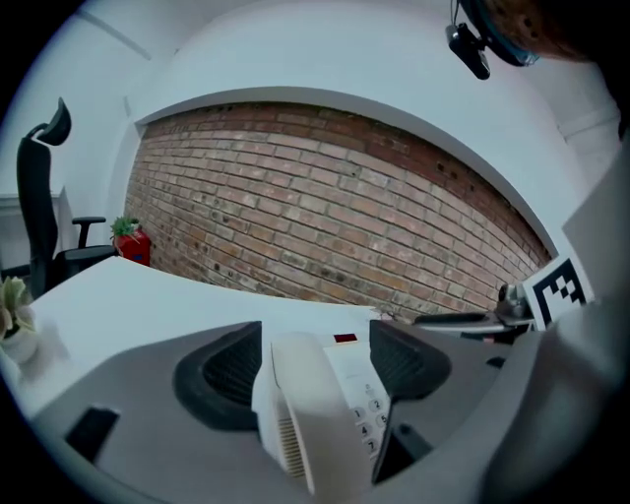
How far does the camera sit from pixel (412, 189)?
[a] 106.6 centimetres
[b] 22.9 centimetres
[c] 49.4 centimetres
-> [c]
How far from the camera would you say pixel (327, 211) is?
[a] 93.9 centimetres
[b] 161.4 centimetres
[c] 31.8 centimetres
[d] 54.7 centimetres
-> [d]
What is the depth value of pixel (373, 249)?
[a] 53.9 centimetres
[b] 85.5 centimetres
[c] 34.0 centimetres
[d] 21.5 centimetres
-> [a]
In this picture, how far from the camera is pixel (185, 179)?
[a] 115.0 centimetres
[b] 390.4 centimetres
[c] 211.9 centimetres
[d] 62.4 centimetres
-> [d]
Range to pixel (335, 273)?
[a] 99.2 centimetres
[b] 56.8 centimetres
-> [b]
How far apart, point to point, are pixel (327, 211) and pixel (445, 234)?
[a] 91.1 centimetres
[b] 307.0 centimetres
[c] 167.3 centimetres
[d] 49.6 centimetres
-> [d]
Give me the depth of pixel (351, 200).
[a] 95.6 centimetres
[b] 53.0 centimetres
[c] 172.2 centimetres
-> [b]
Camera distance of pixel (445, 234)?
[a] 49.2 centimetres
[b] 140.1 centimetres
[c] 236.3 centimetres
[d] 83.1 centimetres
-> [a]
